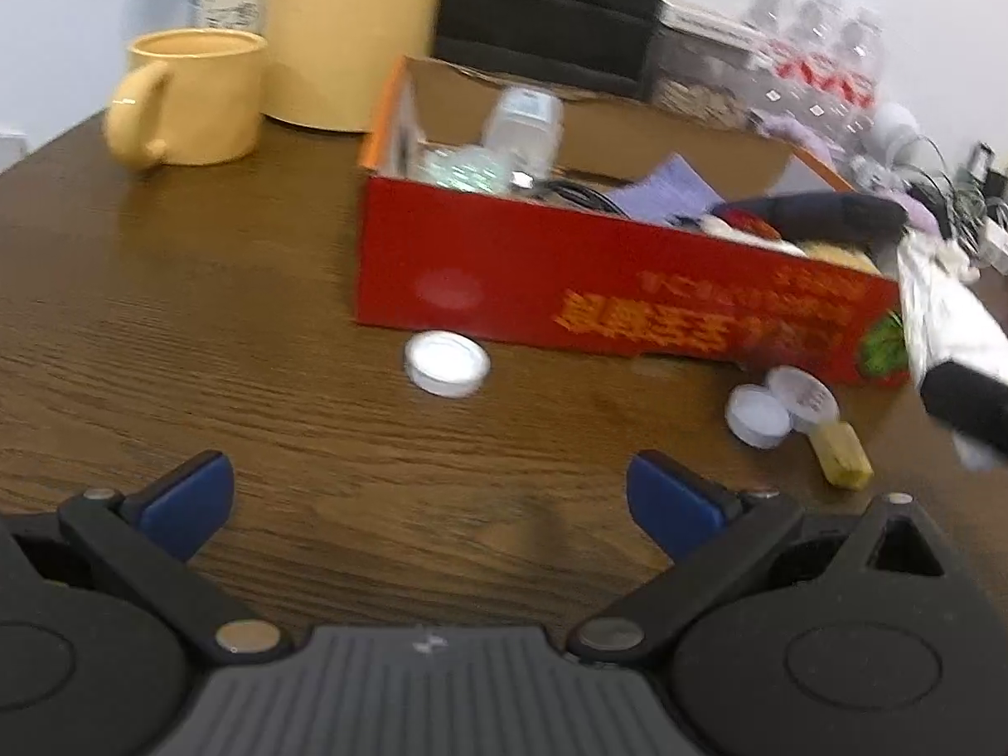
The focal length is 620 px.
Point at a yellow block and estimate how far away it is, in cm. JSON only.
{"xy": [846, 455], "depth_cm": 22.0}
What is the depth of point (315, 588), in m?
0.162
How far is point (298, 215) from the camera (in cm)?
34.4
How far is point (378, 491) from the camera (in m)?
0.196
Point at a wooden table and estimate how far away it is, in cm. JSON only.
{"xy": [104, 331], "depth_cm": 23.7}
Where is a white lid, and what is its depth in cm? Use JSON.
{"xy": [446, 364], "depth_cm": 23.8}
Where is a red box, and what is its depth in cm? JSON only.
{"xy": [602, 298], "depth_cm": 25.2}
